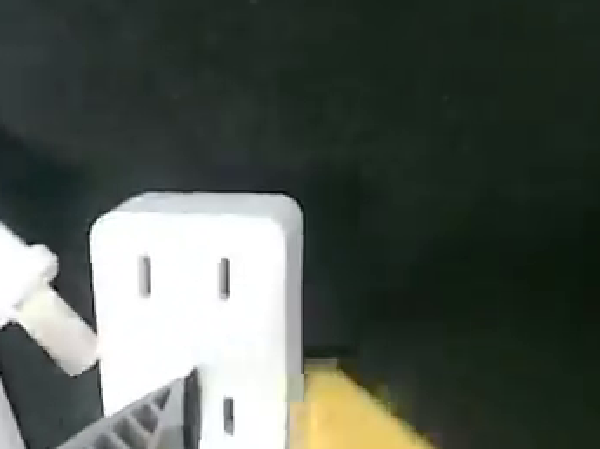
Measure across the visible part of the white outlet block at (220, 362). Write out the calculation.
Real size: about 3.7 cm
Opposite edges: (101, 362), (301, 362)
Apparent size = 301 - 101 = 200 px
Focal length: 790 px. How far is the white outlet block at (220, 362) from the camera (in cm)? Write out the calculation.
Depth = focal length * real size / apparent size = 790 * 3.7 / 200 = 14.6 cm
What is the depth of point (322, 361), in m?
0.148
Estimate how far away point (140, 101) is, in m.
0.140
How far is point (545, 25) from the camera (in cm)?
12.6
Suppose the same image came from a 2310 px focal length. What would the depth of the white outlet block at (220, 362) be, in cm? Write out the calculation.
Depth = focal length * real size / apparent size = 2310 * 3.7 / 200 = 42.7 cm
